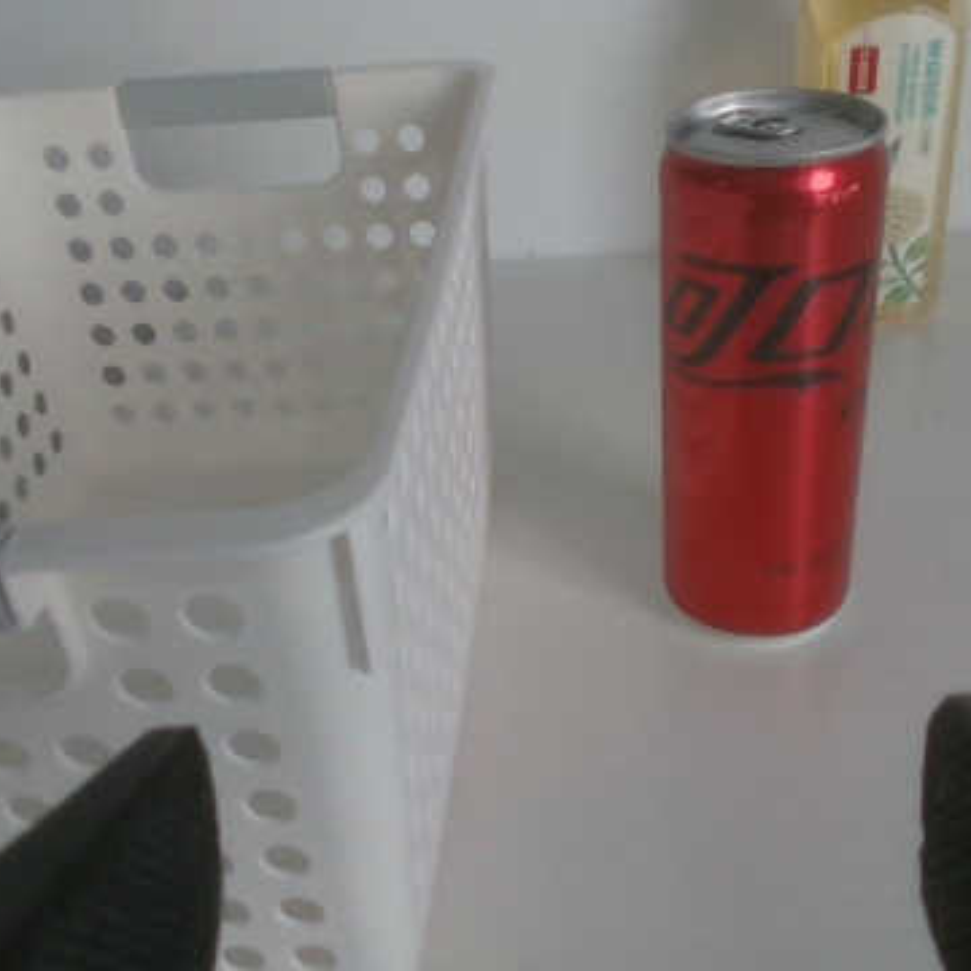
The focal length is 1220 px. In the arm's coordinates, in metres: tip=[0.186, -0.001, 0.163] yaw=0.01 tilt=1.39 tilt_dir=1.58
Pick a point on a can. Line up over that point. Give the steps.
Can: at (775, 152)
Where the gripper would land: below the image
Gap right in the image: about 0.053 m
Gap up in the image: about 0.195 m
Image right, in the arm's axes = (cos(yaw), sin(yaw)) = (cos(0.01), sin(0.01)) = (1.000, 0.010)
Image up, in the arm's axes = (-sin(yaw), cos(yaw)) = (-0.010, 1.000)
Move = gap right * image right + gap up * image up = 0.053 * (1.000, 0.010) + 0.195 * (-0.010, 1.000) = (0.051, 0.196) m
New position = tip + move = (0.186, -0.001) + (0.051, 0.196) = (0.237, 0.195) m
Length of the move = sqrt(0.051^2 + 0.196^2) = 0.203 m
Lined up before moving (within 0.02 m)? 0.203 >= 0.02, so no
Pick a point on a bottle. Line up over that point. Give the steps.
Bottle: at (877, 44)
Where the gripper would land: below the image
Gap right in the image: about 0.128 m
Gap up in the image: about 0.397 m
Image right, in the arm's axes = (cos(yaw), sin(yaw)) = (cos(0.01), sin(0.01)) = (1.000, 0.010)
Image up, in the arm's axes = (-sin(yaw), cos(yaw)) = (-0.010, 1.000)
Move = gap right * image right + gap up * image up = 0.128 * (1.000, 0.010) + 0.397 * (-0.010, 1.000) = (0.124, 0.398) m
New position = tip + move = (0.186, -0.001) + (0.124, 0.398) = (0.310, 0.397) m
Length of the move = sqrt(0.124^2 + 0.398^2) = 0.417 m
Lined up before moving (within 0.02 m)? 0.417 >= 0.02, so no
